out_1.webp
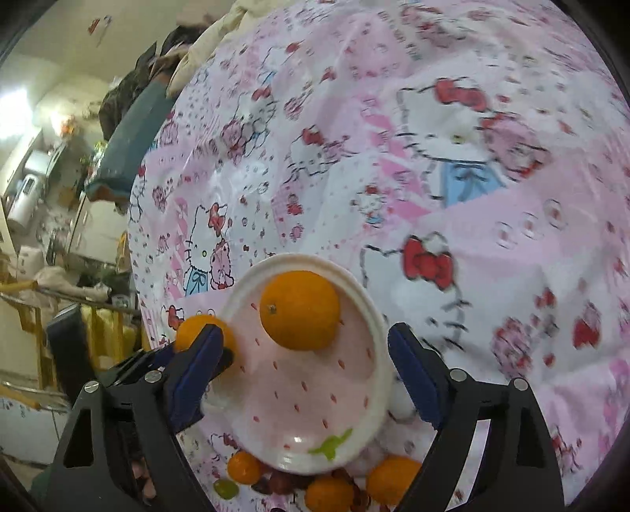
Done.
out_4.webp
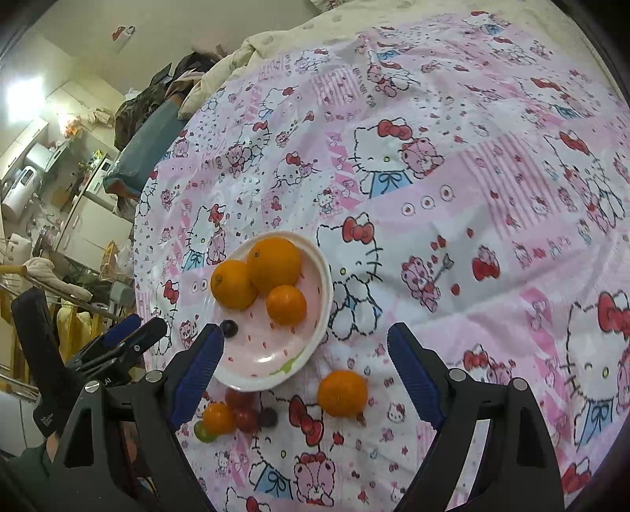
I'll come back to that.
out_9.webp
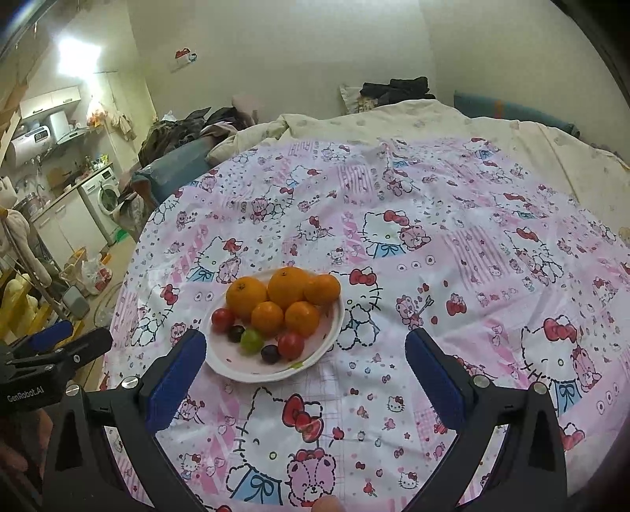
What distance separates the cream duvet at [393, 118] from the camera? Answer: 1030 mm.
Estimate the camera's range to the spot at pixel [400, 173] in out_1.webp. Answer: 180 mm.
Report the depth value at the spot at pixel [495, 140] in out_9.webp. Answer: 610 mm.
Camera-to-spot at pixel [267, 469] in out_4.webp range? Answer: 194 mm.
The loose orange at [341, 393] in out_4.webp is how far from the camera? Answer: 179 mm.
